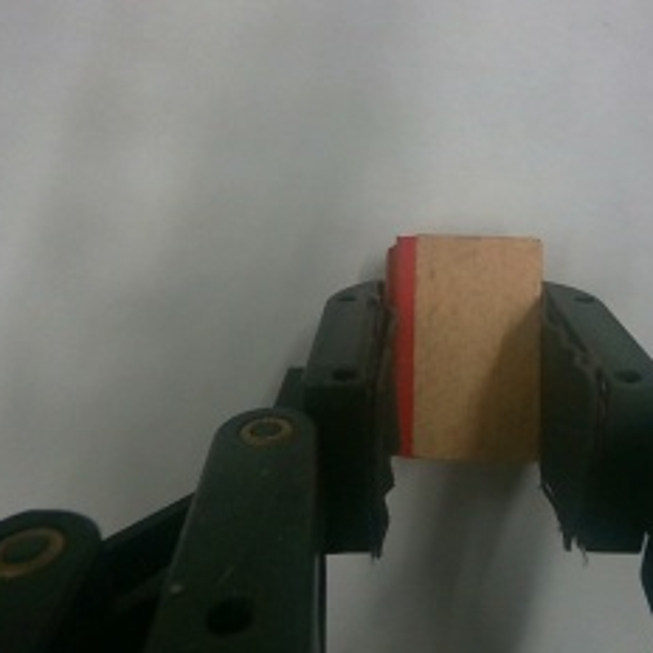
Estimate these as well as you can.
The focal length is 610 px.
1. What's your best estimate of how long the wooden block is, in cm? Reply in plain English.
3.1 centimetres or so.
2. Does the wooden block surpass 1 centimetre in width?
yes
